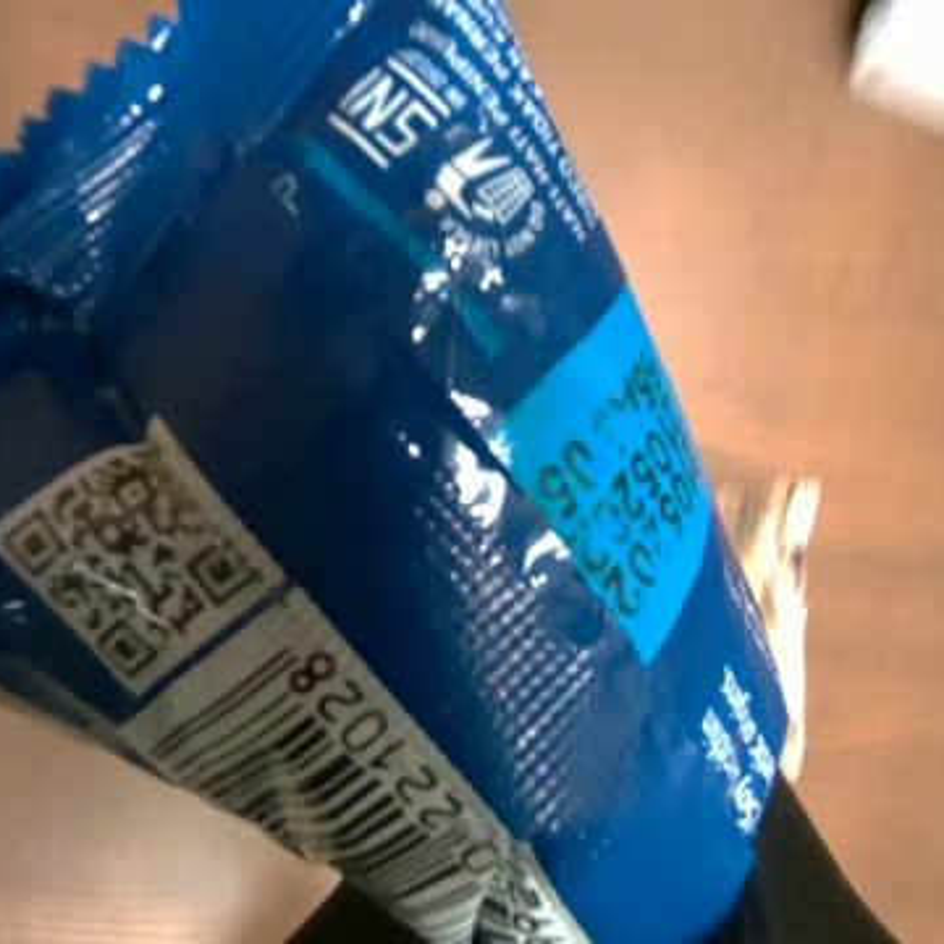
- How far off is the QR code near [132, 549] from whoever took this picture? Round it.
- Looks like 0.05 m.
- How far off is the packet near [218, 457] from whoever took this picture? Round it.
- Looks like 0.05 m.
